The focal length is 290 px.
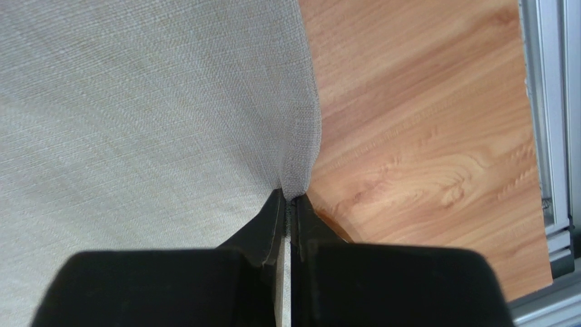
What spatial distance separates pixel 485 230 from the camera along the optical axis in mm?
205

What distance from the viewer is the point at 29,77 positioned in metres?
0.117

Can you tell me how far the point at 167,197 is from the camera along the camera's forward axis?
0.156 metres

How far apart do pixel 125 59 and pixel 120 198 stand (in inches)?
2.91

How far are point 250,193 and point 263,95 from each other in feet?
0.184

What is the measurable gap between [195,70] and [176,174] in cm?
5.5

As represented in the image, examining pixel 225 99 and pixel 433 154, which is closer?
pixel 225 99

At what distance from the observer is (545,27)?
146 mm

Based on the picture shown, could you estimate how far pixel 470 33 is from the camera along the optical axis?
13.0 centimetres

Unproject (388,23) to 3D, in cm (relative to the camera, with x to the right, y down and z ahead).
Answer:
(4.3, -5.9, 12.3)

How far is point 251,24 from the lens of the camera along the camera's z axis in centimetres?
11.6

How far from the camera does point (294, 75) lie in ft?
0.422

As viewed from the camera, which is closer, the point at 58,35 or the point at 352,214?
the point at 58,35

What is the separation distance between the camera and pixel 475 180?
7.00 inches

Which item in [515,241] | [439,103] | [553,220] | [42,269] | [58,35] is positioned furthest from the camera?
[553,220]

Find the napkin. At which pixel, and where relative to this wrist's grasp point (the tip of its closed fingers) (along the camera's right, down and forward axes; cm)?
[137,102], offset (-6.5, -4.3, -2.2)

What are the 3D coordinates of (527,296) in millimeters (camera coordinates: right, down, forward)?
(226, 125, 272)

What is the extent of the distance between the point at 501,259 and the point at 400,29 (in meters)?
0.205
